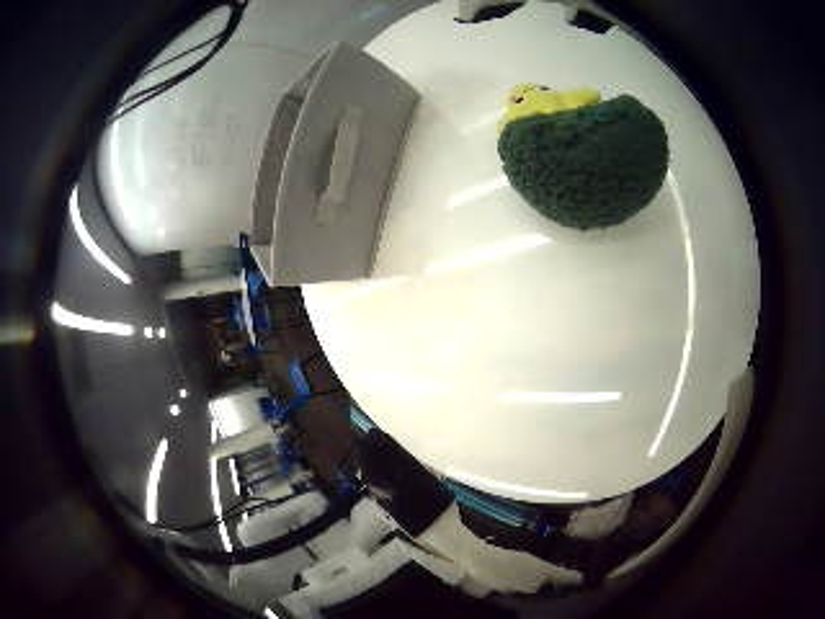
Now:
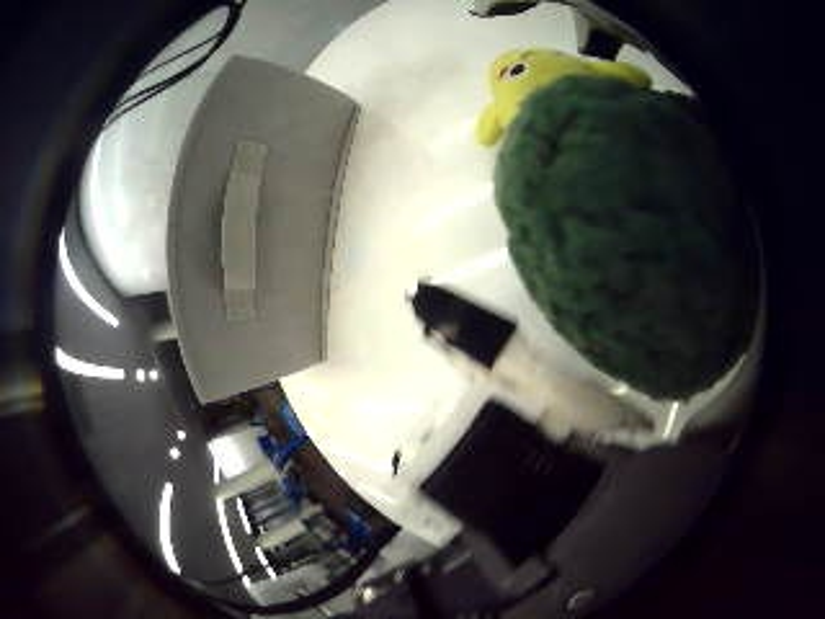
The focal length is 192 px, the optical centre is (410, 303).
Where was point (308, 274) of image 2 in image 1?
[373, 204]
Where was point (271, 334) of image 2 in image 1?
[341, 240]
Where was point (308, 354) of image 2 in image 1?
[360, 265]
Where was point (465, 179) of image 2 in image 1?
[488, 152]
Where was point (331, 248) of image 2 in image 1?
[391, 190]
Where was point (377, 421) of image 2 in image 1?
[409, 317]
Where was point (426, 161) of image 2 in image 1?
[467, 140]
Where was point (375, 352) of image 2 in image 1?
[418, 257]
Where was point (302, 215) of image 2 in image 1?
[378, 162]
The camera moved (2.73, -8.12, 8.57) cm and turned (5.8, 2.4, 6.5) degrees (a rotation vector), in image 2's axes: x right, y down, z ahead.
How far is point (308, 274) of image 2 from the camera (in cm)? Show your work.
In image 1: (373, 204)
Lens distortion: too large to triangulate
Depth by eye ~ 18.6 cm
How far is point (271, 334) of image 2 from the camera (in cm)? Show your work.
In image 1: (341, 240)
Lens distortion: too large to triangulate
Depth by eye ~ 16.9 cm
